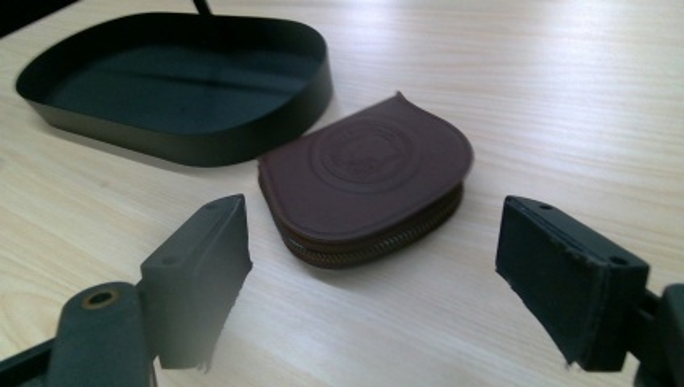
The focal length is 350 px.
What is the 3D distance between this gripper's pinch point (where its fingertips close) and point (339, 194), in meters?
0.06

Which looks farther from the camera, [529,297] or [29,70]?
[29,70]

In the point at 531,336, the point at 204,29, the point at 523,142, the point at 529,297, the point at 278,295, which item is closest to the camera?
the point at 529,297

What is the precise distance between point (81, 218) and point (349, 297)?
18.0 cm

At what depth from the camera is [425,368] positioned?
140 millimetres

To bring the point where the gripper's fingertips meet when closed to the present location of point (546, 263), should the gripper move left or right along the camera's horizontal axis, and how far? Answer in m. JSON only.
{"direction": "right", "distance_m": 0.037}

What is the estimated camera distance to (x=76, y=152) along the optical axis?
26.7 centimetres

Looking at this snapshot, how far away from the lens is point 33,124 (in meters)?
0.30

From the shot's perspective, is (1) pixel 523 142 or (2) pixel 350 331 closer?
(2) pixel 350 331

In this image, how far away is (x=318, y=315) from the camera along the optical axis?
0.16 meters

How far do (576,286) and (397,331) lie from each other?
0.09 m

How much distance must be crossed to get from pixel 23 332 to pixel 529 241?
22.9 cm

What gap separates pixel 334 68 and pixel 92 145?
0.661ft

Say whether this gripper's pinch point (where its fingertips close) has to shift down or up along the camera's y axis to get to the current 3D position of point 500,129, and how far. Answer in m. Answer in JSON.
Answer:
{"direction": "up", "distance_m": 0.047}

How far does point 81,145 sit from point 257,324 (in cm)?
22.1

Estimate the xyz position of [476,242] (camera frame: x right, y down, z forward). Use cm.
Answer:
(6.7, 2.5, 17.3)

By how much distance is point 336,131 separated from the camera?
20.0 cm

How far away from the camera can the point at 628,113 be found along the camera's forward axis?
218 mm

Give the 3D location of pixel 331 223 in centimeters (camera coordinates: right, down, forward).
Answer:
(-0.4, 1.4, 15.8)

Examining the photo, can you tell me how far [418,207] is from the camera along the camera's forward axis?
0.521ft

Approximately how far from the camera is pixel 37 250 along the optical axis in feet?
0.68

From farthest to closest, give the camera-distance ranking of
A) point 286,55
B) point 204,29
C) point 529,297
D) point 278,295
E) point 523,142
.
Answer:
point 204,29
point 286,55
point 523,142
point 278,295
point 529,297

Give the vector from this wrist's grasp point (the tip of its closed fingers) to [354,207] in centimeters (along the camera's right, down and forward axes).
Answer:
(-0.3, 0.0, 5.0)

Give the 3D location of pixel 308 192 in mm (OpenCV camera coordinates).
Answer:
(-16, 0, 172)

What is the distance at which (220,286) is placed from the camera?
8.0cm

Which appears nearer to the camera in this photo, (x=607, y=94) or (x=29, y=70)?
(x=607, y=94)

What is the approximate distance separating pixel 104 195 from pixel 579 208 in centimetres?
28.4
